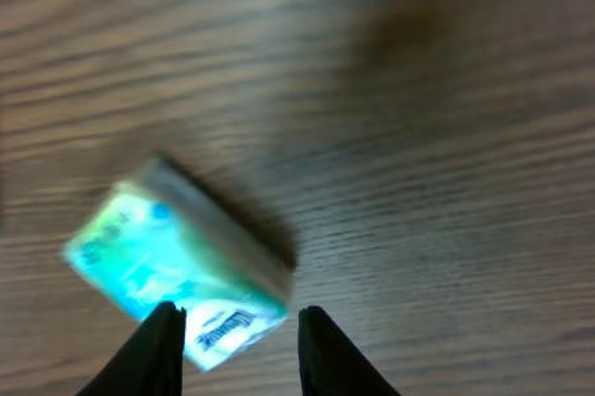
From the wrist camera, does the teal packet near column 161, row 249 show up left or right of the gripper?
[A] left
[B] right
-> [A] left
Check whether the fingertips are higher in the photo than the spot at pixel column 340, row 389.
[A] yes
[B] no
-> [A] yes
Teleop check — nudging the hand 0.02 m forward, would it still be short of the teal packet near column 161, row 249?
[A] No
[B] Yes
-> [B] Yes
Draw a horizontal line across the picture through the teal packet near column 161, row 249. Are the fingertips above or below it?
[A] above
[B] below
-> [B] below
